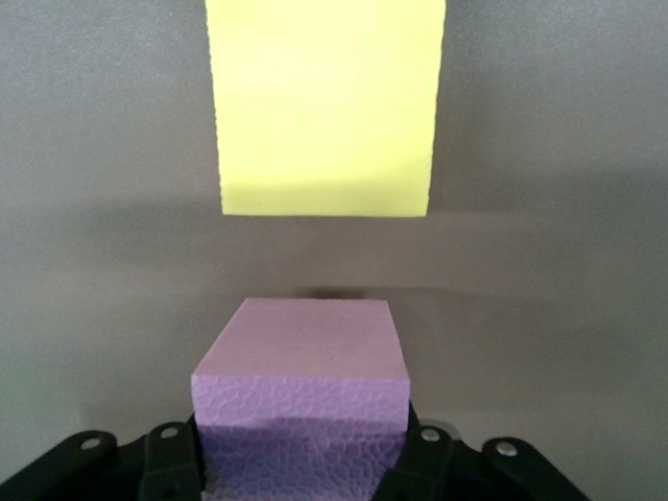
Q: distance between the pinkish-purple block located at column 304, row 356 and the spot at pixel column 222, row 188 (mm)?
55
In three-dimensional space, how far apart are the spot at pixel column 381, row 158 and the spot at pixel column 606, row 189 (mm)?
120
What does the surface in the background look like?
It is a plain, smooth grey surface with soft shadows across it.
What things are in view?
Purple block, flat-looking yellow square, black gripper fingers, grey surface
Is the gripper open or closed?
Closed around an object
What's the spatial distance between the spot at pixel column 341, row 449 and the spot located at column 326, row 104 (mm)?
95
